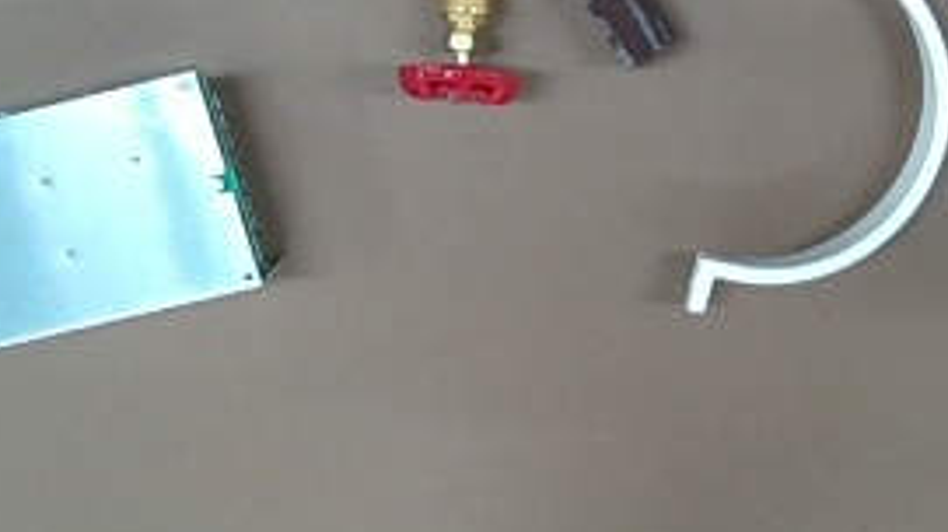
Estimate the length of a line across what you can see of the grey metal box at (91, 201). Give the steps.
Actual size ≈ 9.8 cm
Edge pixels: (67, 101), (120, 318)
Apparent size = √((120 - 67)² + (318 - 101)²) = 223 px
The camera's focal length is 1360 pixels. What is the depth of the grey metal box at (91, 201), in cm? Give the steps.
Depth = focal length · actual size / apparent size = 1360 · 9.8 / 223 = 59.8 cm
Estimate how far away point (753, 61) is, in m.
0.608
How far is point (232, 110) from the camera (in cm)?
61.1
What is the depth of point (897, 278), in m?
0.631
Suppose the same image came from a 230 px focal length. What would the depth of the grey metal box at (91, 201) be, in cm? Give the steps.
Depth = focal length · actual size / apparent size = 230 · 9.8 / 223 = 10.1 cm
